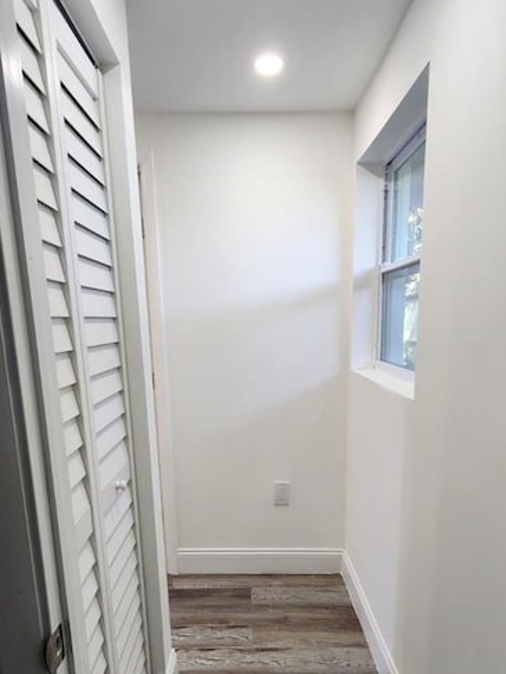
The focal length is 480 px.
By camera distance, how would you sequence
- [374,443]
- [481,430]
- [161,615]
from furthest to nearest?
[374,443], [161,615], [481,430]

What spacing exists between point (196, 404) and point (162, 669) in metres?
1.28

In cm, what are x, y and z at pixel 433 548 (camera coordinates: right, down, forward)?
(53, 62, 130)

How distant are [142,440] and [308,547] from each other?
1.48 m

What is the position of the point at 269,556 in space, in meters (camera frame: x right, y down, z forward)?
(0.10, 1.26, 2.53)

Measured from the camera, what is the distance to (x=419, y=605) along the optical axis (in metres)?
1.38

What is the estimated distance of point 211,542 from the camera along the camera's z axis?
256 centimetres

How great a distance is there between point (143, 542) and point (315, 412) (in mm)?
1249

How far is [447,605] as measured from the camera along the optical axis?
3.85 ft

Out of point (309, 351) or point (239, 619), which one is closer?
point (239, 619)

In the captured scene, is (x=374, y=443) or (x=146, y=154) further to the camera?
(x=146, y=154)

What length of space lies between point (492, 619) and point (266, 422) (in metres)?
1.66

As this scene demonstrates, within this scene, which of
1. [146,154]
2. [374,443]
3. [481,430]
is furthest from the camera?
[146,154]

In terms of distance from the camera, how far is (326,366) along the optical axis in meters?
2.53

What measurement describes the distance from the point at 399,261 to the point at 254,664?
180cm

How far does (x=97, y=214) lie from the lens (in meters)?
1.40

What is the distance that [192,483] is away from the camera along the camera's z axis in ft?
8.35

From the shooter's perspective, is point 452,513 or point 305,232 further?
point 305,232

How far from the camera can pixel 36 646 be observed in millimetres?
588

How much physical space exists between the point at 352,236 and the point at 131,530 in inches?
67.7

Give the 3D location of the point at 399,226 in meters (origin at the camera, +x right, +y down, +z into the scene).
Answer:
(0.68, -0.47, 2.33)

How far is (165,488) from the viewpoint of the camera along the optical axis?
98.7 inches

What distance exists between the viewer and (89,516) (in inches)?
41.6
